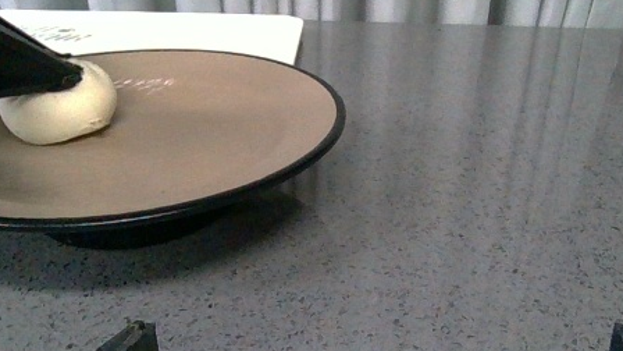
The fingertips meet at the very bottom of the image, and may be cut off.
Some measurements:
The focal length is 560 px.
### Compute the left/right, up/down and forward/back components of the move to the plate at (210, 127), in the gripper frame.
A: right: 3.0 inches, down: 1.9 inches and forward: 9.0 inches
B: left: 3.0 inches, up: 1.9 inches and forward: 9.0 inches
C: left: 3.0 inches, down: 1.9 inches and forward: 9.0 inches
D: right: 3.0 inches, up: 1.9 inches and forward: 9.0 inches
C: left: 3.0 inches, down: 1.9 inches and forward: 9.0 inches

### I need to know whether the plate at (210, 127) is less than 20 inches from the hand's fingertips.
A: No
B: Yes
B: Yes

